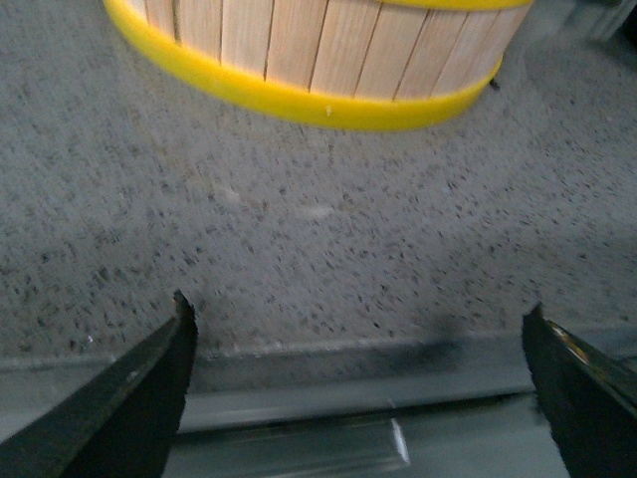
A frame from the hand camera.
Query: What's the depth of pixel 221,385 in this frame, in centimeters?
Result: Close to 10.3 centimeters.
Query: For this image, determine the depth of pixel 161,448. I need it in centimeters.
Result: The camera is 8.4 centimeters from pixel 161,448.
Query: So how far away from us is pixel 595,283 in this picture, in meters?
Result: The camera is 0.152 meters from pixel 595,283.
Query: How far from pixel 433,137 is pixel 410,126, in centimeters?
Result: Somewhere around 1.3 centimeters.
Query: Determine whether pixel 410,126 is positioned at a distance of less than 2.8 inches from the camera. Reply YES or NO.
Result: NO
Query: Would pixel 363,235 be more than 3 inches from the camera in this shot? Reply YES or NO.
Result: YES
